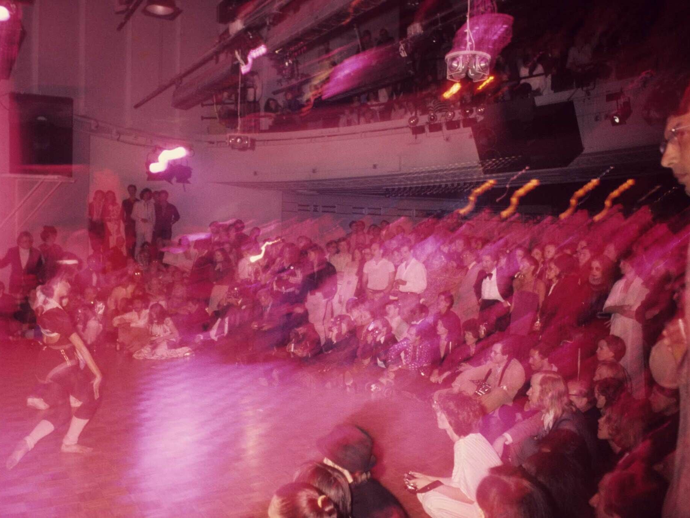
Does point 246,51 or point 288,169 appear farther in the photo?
point 288,169

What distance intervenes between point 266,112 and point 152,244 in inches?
143

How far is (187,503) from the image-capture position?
3.63 meters

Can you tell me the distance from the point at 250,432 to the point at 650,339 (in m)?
3.28

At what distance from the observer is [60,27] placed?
1004cm

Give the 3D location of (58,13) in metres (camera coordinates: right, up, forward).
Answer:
(-4.92, 4.22, 10.00)

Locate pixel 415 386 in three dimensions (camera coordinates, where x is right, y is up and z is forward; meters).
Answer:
(0.72, -1.30, 6.01)

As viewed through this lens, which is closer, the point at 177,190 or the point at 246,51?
the point at 246,51

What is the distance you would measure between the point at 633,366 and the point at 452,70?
2.91 metres

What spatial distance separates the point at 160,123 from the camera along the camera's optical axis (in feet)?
39.7

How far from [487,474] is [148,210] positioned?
9.72 meters

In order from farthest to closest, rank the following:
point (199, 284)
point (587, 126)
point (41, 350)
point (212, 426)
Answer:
1. point (199, 284)
2. point (587, 126)
3. point (212, 426)
4. point (41, 350)

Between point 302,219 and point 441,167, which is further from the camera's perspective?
point 302,219

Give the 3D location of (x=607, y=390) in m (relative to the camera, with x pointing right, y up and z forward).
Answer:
(1.56, -0.78, 3.50)

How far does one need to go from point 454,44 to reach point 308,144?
6.43 m

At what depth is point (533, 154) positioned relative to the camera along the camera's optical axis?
26.2ft

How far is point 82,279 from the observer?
29.6 feet

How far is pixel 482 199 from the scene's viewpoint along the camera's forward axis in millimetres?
10919

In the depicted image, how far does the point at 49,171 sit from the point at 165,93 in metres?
3.70

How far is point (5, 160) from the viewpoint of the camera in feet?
28.6

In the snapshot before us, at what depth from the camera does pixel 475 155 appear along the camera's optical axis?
913cm

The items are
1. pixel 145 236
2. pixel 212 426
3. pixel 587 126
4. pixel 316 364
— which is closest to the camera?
pixel 212 426

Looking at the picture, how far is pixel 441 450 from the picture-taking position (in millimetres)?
4652
